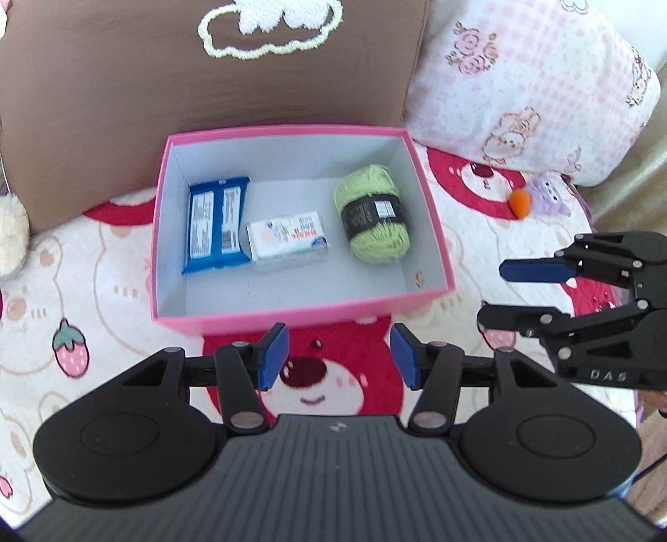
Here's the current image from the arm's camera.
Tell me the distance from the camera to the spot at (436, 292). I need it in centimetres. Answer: About 29.1 cm.
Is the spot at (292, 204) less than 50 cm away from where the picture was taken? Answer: Yes.
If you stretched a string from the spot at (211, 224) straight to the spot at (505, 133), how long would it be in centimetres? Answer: About 48.1 cm.
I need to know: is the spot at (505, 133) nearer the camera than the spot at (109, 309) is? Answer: No.
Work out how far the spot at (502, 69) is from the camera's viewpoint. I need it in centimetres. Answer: About 34.2 cm.
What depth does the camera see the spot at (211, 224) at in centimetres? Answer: About 36.0 cm.
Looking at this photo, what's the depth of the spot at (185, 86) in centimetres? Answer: About 28.1 cm.
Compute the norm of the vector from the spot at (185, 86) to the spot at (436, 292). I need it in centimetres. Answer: About 34.9 cm.
